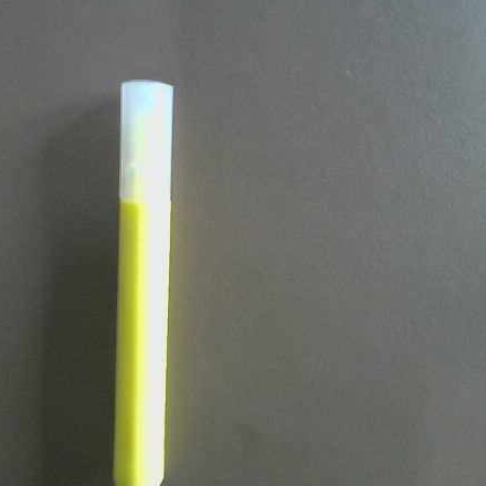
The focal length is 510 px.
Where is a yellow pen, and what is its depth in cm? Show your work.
Position in the image: (147, 99)
Opposite edges: (118, 282), (168, 283)
Span in the image = sqrt((168 - 118)^2 + (283 - 282)^2) = 50 px
Real span ≈ 1.5 cm
Depth = focal length * real span / span in the image = 510 * 1.5 / 50 = 15.3 cm
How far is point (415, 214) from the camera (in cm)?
17.0
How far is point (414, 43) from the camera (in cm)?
16.5
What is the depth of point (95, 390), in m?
0.169
